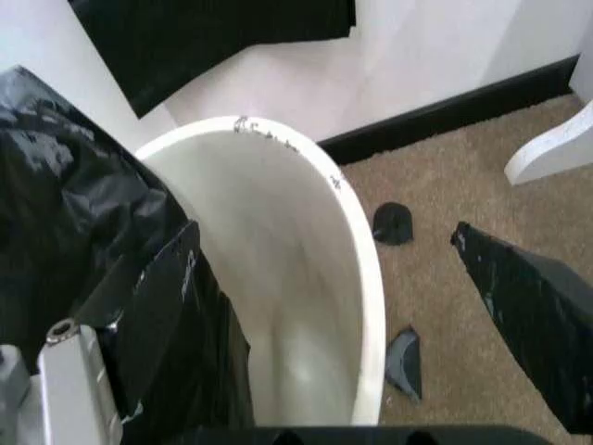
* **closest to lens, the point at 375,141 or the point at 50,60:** The point at 50,60.
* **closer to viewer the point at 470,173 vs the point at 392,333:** The point at 392,333.
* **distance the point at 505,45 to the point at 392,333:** 367 mm.
